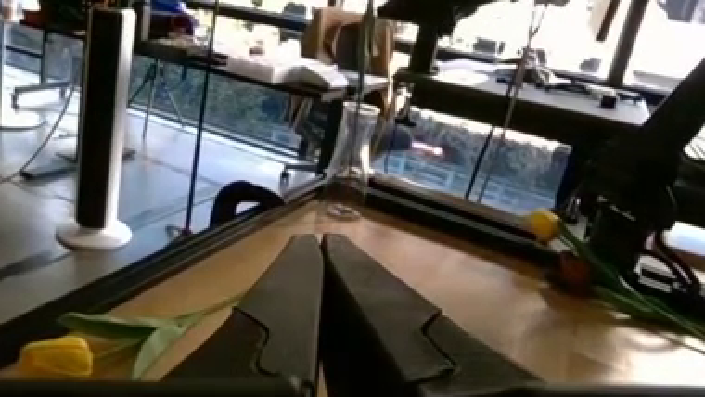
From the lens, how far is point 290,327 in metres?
0.070

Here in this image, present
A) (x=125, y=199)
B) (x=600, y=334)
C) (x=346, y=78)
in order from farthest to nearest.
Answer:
(x=125, y=199), (x=346, y=78), (x=600, y=334)

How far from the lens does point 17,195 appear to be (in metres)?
2.515

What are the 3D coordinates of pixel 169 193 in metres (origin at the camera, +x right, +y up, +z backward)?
(-0.912, 0.021, -2.899)

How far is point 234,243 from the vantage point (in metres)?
0.636

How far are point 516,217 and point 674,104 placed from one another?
0.846 ft

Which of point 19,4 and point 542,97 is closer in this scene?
point 542,97

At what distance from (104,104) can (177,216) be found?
2.249 feet

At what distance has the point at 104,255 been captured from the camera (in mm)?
2233

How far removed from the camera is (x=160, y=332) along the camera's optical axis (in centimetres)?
45.3

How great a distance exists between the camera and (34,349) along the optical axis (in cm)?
36.4

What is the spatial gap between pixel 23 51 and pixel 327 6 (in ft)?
6.678

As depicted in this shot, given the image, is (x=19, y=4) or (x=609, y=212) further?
(x=19, y=4)

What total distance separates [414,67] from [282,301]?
116.5 centimetres

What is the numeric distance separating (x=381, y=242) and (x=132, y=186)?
2.438m

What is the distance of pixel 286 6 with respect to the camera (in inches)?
139.20

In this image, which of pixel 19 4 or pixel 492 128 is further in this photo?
pixel 19 4

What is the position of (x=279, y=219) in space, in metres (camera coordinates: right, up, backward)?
(-0.090, -0.025, -0.722)

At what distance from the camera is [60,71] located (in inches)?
136.85

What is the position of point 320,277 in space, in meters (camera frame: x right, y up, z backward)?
(-0.005, -0.011, -0.086)

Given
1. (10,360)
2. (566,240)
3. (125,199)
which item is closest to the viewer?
(10,360)

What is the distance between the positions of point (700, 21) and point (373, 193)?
293.6cm

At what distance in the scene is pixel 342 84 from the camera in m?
2.228
